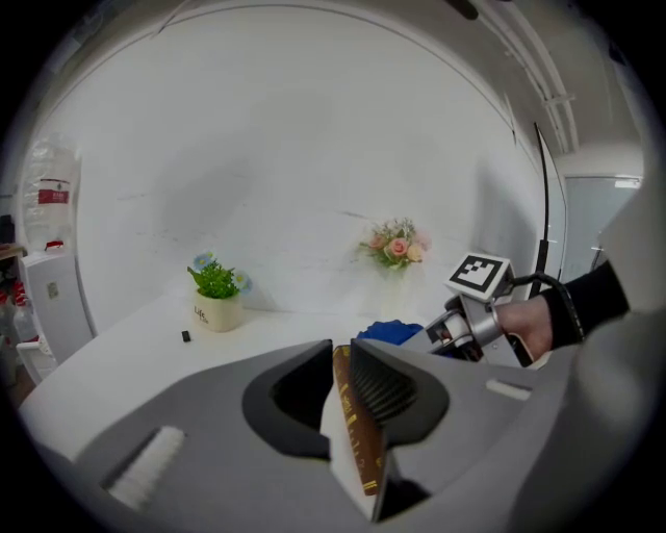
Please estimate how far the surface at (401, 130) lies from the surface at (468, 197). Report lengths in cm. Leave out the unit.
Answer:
40.3
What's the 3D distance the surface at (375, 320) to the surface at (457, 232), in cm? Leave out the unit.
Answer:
48.3
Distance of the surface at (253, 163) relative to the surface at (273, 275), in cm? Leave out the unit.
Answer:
30.6
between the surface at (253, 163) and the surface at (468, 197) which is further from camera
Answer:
surface at (468, 197)
